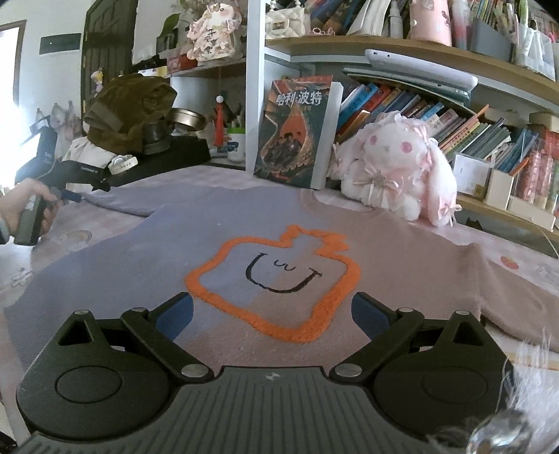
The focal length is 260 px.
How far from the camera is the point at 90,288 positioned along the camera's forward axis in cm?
19.7

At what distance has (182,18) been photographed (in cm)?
86.2

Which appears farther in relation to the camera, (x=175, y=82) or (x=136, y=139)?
(x=175, y=82)

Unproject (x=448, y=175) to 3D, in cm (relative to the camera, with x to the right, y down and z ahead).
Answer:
(28.8, -9.2, 34.3)

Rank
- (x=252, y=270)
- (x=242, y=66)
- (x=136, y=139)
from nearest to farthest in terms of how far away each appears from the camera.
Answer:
(x=252, y=270) → (x=136, y=139) → (x=242, y=66)

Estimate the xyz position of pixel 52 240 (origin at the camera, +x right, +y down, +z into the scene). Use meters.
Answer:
(-0.329, 0.012, 0.293)

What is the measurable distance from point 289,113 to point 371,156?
20.5 cm

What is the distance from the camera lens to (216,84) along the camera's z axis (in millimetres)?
934

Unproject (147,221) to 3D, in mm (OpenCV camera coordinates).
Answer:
(-166, -15, 327)

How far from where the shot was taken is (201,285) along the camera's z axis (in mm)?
221

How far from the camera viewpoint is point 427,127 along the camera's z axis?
0.36 meters

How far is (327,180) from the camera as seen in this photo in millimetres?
518

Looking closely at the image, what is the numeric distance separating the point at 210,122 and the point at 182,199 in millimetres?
519

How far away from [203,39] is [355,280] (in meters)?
0.70

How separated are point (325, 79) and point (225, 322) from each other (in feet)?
1.53

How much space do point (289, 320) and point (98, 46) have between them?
2507mm

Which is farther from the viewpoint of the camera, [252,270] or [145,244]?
[145,244]

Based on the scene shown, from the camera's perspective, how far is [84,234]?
0.31 m

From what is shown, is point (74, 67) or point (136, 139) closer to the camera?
point (136, 139)

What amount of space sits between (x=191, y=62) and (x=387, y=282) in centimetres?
83.5

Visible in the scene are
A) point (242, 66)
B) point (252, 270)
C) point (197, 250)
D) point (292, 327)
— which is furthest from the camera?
point (242, 66)

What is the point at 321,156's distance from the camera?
18.81 inches

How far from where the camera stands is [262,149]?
1.861 ft
